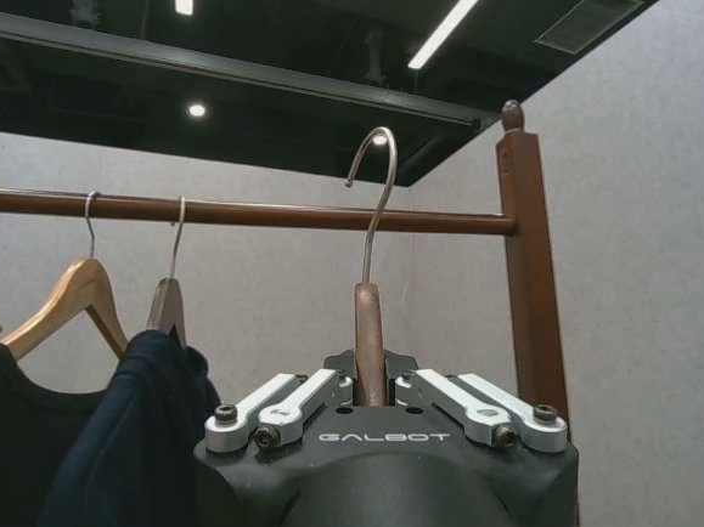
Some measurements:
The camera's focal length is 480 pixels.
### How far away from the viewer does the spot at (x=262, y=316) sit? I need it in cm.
217.0 cm

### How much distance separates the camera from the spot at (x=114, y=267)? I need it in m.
1.995 m

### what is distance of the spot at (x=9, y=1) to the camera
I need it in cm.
343.0 cm

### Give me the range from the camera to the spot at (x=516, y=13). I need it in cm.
349.0 cm

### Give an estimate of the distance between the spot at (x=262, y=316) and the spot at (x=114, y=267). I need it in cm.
66.0 cm

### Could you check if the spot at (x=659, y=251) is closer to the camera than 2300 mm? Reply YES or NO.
YES

